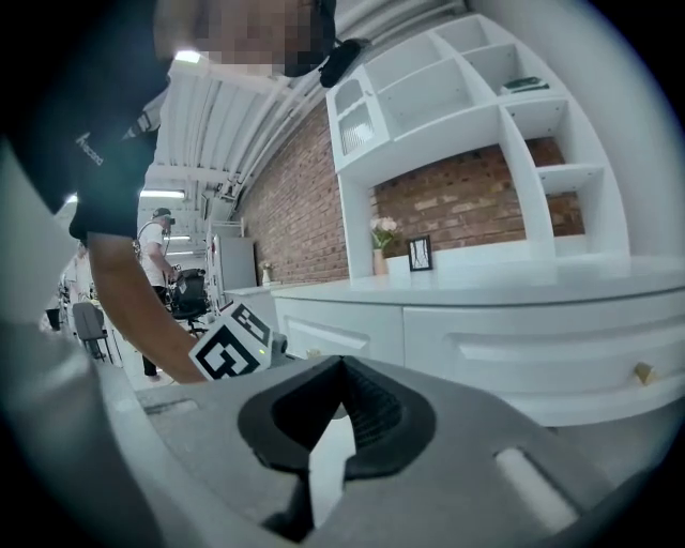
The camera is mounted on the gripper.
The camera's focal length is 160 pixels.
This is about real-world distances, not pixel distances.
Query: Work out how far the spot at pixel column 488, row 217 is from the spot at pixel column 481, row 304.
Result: 28.1 inches.
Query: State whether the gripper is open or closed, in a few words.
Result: It looks partly open
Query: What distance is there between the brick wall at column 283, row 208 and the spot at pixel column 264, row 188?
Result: 30.0 inches.
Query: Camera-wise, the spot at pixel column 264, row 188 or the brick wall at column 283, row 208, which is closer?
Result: The brick wall at column 283, row 208.
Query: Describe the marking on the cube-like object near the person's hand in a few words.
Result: Black-and-white square marker patterns
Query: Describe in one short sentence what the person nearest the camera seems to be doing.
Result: They seem to be leaning over and handling a gripper device beside a white desk.
